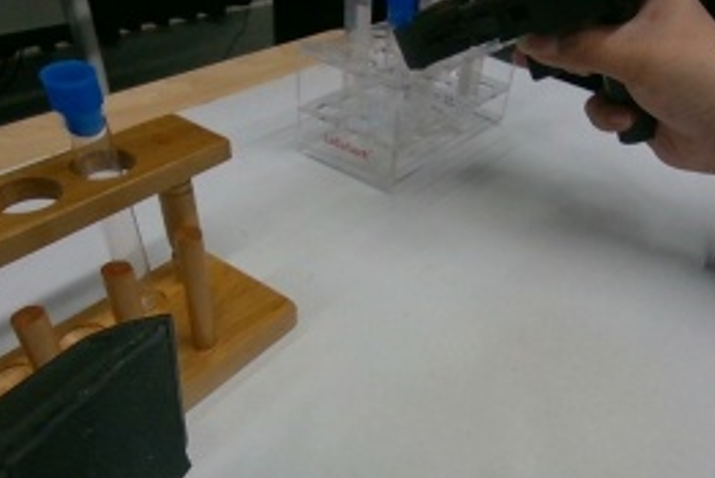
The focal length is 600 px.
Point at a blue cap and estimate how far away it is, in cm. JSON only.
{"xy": [69, 77], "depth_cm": 18.6}
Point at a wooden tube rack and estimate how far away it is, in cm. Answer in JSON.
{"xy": [197, 290], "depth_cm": 22.8}
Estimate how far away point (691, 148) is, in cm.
30.9
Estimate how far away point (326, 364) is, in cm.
27.1
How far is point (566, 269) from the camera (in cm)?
34.5
